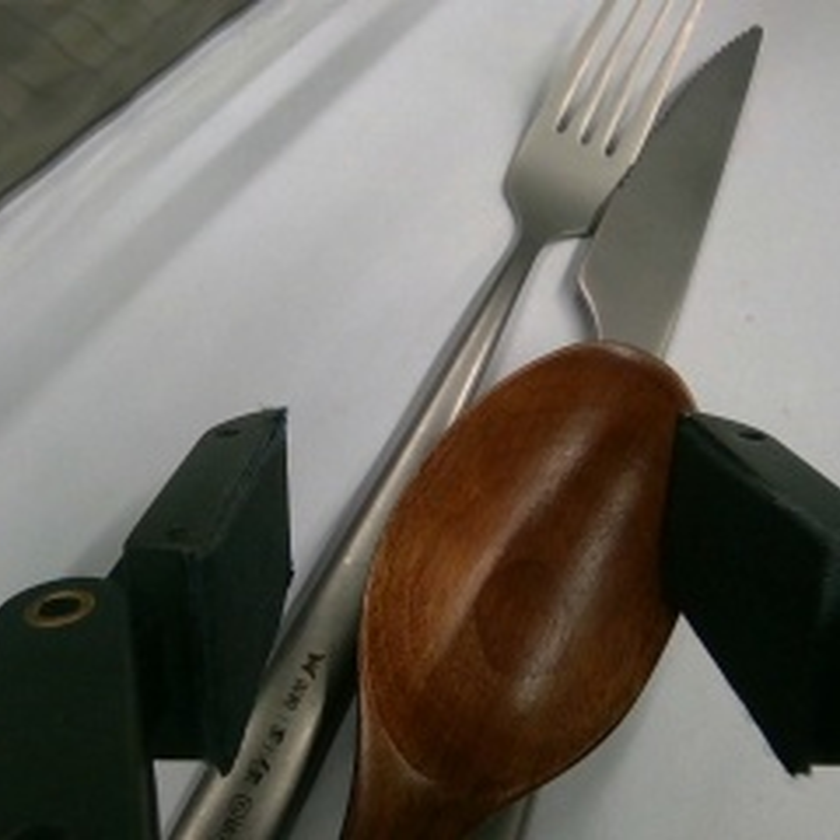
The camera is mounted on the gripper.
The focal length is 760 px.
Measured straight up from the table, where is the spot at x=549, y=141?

Its height is 0.0 cm.

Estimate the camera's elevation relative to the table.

It's 12.0 cm up.

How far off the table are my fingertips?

The drop is 1.8 cm.

